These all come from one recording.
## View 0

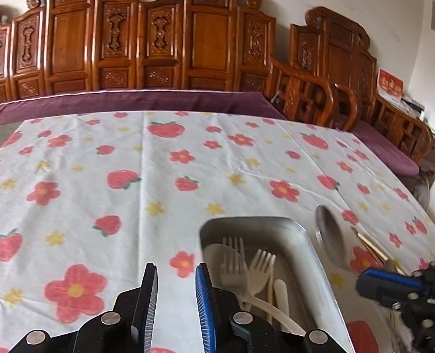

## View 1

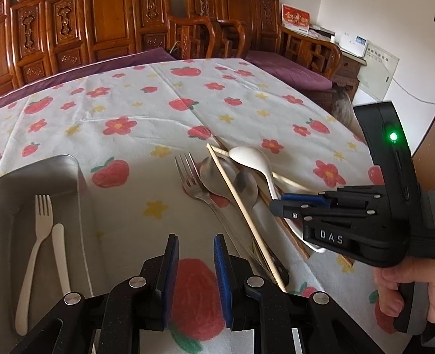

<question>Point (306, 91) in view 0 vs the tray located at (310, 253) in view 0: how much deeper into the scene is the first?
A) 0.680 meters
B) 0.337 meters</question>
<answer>A) 0.680 meters</answer>
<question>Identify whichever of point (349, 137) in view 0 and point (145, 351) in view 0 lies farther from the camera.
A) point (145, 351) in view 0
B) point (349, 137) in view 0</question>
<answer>B) point (349, 137) in view 0</answer>
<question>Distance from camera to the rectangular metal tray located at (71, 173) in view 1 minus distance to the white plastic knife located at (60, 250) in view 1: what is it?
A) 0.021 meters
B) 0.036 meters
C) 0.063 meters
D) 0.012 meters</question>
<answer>B) 0.036 meters</answer>
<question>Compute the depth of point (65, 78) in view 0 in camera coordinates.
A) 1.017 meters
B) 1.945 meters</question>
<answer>A) 1.017 meters</answer>
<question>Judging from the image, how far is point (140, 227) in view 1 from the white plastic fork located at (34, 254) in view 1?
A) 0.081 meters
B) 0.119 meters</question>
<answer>B) 0.119 meters</answer>
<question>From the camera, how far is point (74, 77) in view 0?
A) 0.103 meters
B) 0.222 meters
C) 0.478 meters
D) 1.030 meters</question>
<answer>D) 1.030 meters</answer>
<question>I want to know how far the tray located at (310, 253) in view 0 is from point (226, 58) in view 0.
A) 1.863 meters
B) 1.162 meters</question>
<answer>B) 1.162 meters</answer>
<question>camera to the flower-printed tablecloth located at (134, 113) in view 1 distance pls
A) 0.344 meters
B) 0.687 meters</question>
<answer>A) 0.344 meters</answer>
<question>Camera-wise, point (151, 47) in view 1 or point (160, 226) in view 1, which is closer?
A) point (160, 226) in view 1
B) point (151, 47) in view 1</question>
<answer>A) point (160, 226) in view 1</answer>
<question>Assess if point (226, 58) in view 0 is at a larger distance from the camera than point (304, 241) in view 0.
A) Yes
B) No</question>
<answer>A) Yes</answer>
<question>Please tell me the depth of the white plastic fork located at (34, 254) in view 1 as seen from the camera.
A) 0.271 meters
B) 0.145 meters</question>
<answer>B) 0.145 meters</answer>
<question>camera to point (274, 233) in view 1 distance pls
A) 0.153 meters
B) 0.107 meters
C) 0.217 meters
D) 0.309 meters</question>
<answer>C) 0.217 meters</answer>
